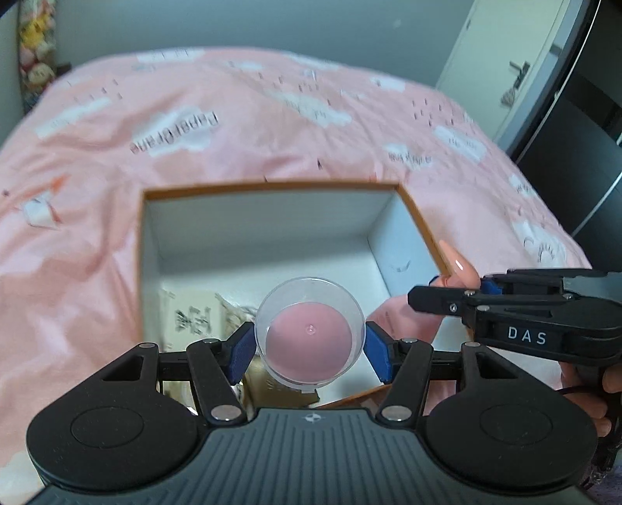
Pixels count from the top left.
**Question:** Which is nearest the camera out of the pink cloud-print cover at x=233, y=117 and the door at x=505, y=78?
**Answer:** the pink cloud-print cover

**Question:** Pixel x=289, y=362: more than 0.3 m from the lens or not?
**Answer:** no

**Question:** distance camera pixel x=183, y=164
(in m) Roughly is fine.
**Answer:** roughly 0.43 m

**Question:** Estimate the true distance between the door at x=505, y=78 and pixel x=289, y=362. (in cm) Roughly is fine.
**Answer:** roughly 243 cm

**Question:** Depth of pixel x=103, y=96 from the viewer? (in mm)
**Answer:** roughly 463 mm

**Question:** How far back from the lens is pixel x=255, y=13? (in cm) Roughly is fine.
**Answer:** roughly 129 cm

